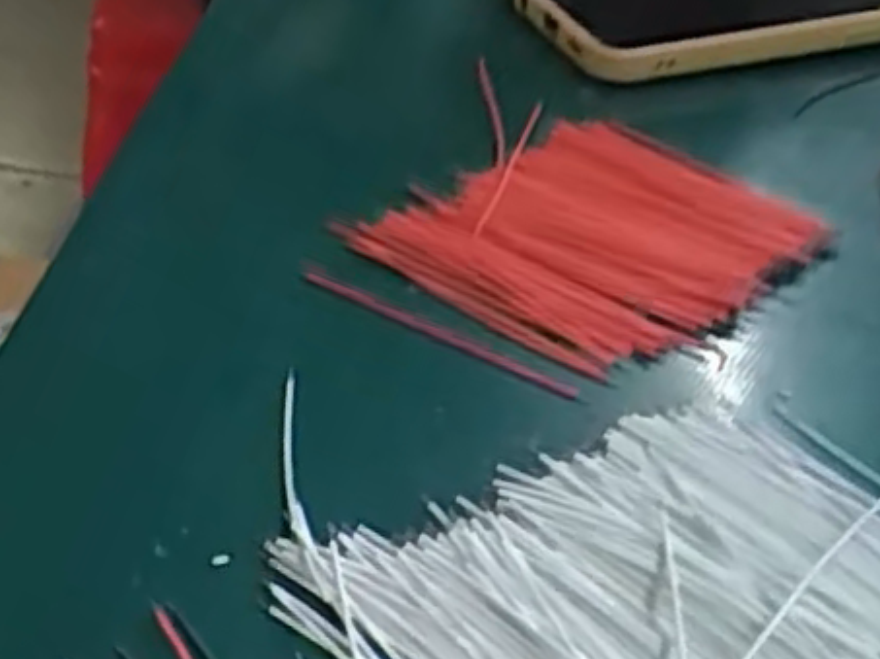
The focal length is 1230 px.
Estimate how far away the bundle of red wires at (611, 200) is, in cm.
34.7
